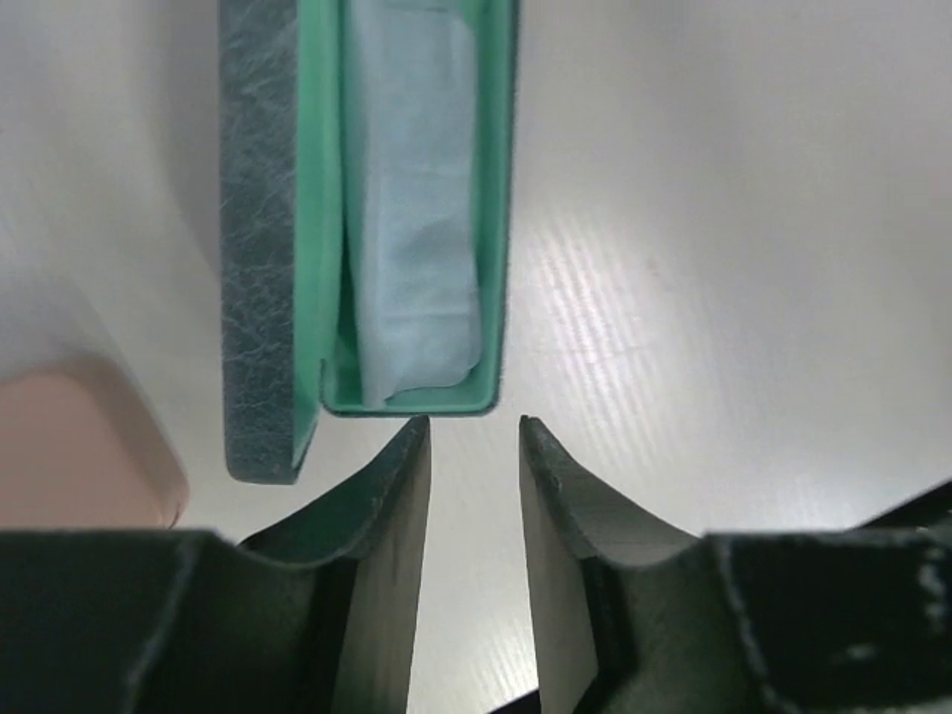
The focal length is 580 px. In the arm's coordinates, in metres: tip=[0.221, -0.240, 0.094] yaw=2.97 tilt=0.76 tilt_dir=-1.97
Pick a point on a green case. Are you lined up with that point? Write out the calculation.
Green case: pixel (283, 244)
Going straight down, the gripper lands at: (432, 377)
Gap right in the image ~ -0.045 m
Gap up in the image ~ 0.046 m
Image right, in the arm's axes = (cos(yaw), sin(yaw)) = (cos(2.97), sin(2.97)) = (-0.985, 0.171)
Image up, in the arm's axes = (-sin(yaw), cos(yaw)) = (-0.171, -0.985)
Move = gap right * image right + gap up * image up = -0.045 * (-0.985, 0.171) + 0.046 * (-0.171, -0.985) = (0.036, -0.053) m
Goal = tip + move = (0.221, -0.240) + (0.036, -0.053) = (0.257, -0.293) m
Distance to move = sqrt(0.036**2 + (-0.053)**2) = 0.064 m
Lined up (within 0.02 m)? 0.064 >= 0.02, so no
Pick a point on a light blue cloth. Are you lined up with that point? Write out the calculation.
Light blue cloth: pixel (408, 48)
Going straight down, the gripper lands at: (432, 377)
Gap right in the image ~ -0.008 m
Gap up in the image ~ 0.120 m
Image right, in the arm's axes = (cos(yaw), sin(yaw)) = (cos(2.97), sin(2.97)) = (-0.985, 0.171)
Image up, in the arm's axes = (-sin(yaw), cos(yaw)) = (-0.171, -0.985)
Move = gap right * image right + gap up * image up = -0.008 * (-0.985, 0.171) + 0.120 * (-0.171, -0.985) = (-0.013, -0.120) m
Goal = tip + move = (0.221, -0.240) + (-0.013, -0.120) = (0.208, -0.360) m
Distance to move = sqrt((-0.013)**2 + (-0.120)**2) = 0.121 m
Lined up (within 0.02 m)? 0.121 >= 0.02, so no
